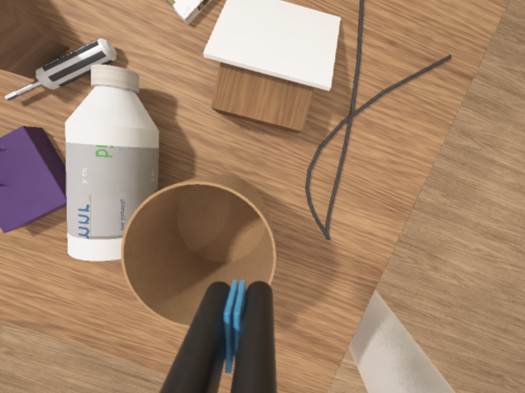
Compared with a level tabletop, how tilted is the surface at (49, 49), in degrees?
90 degrees
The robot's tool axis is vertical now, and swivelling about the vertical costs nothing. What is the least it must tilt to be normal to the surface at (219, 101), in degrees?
0 degrees
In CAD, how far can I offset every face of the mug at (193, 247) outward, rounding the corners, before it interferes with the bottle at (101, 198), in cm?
0.7 cm
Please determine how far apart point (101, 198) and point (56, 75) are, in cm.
11.2 cm
